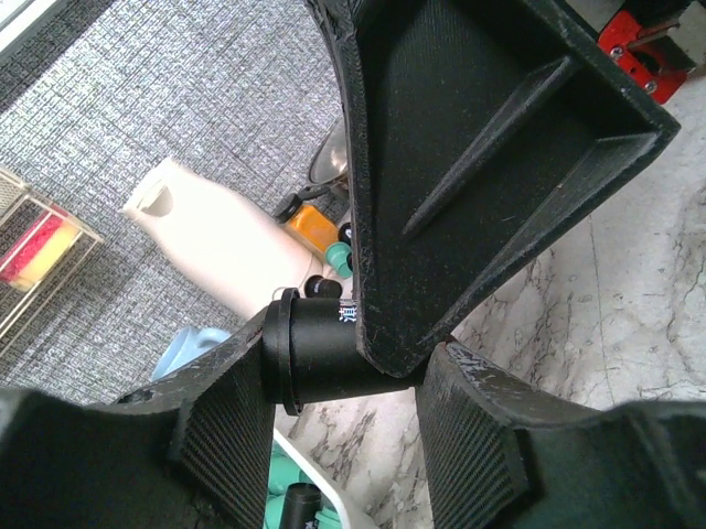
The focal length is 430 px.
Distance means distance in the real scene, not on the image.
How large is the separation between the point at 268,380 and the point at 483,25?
3.81 inches

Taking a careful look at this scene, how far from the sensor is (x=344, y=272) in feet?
1.771

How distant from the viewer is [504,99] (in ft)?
0.298

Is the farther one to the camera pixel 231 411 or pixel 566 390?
pixel 566 390

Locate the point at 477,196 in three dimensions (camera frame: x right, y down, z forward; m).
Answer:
(0.028, -0.016, 0.097)

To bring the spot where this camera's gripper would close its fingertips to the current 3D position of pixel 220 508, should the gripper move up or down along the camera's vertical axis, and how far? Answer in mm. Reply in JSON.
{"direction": "down", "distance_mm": 26}

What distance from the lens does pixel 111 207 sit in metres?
0.604

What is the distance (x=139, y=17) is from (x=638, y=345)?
691 mm

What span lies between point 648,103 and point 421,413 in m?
0.092

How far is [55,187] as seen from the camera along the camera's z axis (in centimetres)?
56.9

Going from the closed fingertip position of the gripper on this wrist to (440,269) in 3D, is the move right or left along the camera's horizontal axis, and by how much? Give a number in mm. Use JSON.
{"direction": "right", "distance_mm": 27}

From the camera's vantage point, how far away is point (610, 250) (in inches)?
11.66

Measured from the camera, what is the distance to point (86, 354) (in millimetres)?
599

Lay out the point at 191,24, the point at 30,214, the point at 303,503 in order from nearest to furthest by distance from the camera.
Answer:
the point at 303,503, the point at 30,214, the point at 191,24

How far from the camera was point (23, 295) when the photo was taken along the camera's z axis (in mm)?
529

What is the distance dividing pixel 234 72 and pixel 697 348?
0.666 meters

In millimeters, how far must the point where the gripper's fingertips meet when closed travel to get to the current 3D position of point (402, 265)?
55

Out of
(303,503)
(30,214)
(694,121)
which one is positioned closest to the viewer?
(303,503)

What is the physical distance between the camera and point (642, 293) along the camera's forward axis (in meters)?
0.261

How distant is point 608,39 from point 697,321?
212 millimetres

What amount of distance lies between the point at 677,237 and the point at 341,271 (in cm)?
34.9

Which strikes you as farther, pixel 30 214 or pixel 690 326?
pixel 30 214

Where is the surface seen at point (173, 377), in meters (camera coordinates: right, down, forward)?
(-0.037, 0.023, 0.088)

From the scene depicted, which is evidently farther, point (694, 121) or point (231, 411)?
point (694, 121)

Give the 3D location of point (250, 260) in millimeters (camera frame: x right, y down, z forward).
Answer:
(-127, -7, 541)

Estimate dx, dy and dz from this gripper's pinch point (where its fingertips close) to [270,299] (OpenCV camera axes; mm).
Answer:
(-99, 25, 405)

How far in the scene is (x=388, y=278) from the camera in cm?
10.2
